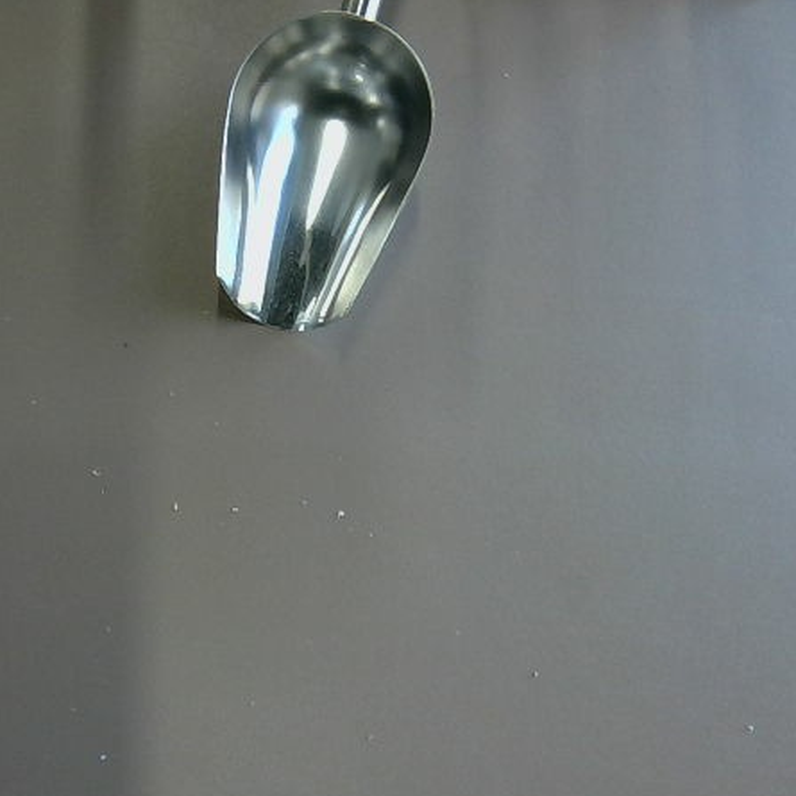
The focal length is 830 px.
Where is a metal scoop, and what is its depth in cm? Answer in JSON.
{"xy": [330, 102], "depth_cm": 40.0}
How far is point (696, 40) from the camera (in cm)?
43.9
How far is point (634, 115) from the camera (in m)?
0.433
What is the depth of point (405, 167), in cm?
39.4
